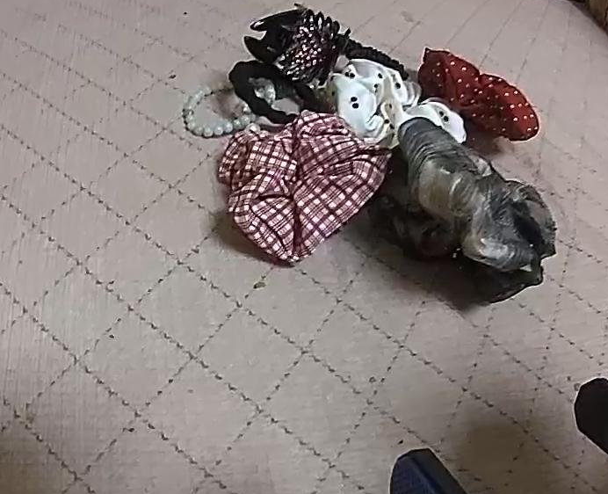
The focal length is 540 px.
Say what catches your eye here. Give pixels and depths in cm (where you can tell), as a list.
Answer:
- red dotted scrunchie (481, 90): 31.6 cm
- pink quilted cushion (133, 342): 20.8 cm
- pearl bracelet (213, 119)
- red-checked scrunchie (291, 187): 24.7 cm
- grey-black scrunchie (475, 209): 21.0 cm

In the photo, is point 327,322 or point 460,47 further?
point 460,47

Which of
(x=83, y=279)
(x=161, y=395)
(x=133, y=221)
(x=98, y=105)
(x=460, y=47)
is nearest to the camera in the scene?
(x=161, y=395)

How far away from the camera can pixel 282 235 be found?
0.240 meters

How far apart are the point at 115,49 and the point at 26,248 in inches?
7.38

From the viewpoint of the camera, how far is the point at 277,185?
243 mm

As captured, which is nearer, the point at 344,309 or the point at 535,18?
the point at 344,309

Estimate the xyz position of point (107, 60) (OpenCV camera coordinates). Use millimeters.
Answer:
(-128, -131, 338)

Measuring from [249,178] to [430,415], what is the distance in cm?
13.2

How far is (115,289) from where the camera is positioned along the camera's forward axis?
0.731 ft

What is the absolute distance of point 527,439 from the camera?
21.5 centimetres

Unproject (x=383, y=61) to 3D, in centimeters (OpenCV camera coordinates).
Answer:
(6.5, -13.7, 38.8)

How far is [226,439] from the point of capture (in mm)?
189

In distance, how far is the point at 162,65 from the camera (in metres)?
0.343

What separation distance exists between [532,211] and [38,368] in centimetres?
23.3

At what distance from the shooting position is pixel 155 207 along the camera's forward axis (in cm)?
26.0

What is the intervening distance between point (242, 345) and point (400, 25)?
1.135 feet

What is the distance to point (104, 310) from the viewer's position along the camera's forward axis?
0.214 meters
